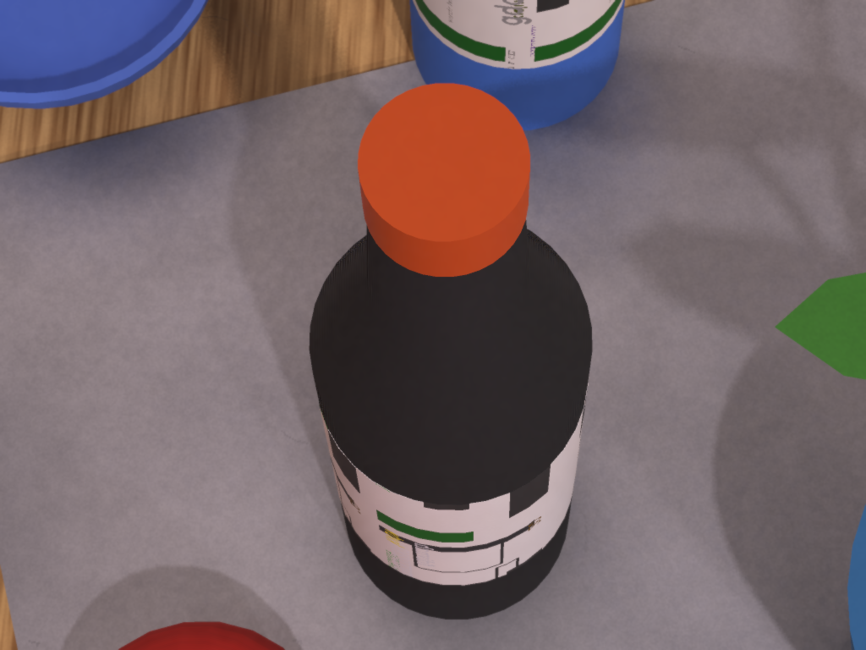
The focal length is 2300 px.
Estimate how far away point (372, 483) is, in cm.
50.2
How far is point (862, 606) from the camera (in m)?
0.505
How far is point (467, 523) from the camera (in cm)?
51.3
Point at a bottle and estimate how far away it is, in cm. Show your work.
Pixel: (451, 362)
Edges: (314, 379), (590, 323)
Size in the image = sqrt((590 - 314)^2 + (379 - 323)^2) = 282 px
Physical size: about 5.9 cm
Distance from the camera = focal length * physical size / size in the image = 2300 * 5.9 / 282 = 48.1 cm
